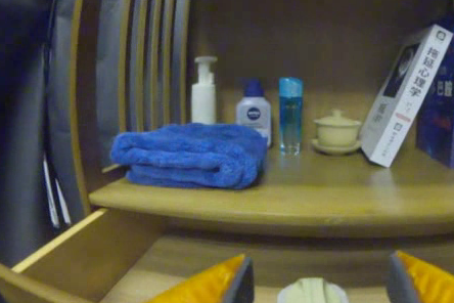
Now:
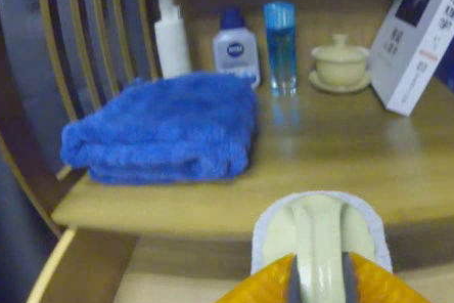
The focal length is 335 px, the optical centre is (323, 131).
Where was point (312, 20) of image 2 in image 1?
[316, 98]
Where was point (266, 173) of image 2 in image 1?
[269, 189]
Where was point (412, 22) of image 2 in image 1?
[392, 94]
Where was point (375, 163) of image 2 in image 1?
[358, 189]
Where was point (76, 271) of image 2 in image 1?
[96, 237]
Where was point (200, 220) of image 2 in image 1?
[214, 208]
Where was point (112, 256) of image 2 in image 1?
[123, 250]
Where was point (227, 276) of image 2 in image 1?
hidden
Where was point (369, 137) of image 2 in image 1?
[354, 176]
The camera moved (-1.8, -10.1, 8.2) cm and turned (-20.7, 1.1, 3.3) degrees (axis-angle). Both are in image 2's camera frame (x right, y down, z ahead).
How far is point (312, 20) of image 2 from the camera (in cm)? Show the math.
In image 1: (316, 98)
Lens distortion: too large to triangulate
Estimated depth: about 48.9 cm
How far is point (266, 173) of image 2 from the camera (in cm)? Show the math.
In image 1: (269, 189)
Lens distortion: too large to triangulate
Estimated depth: about 29.4 cm
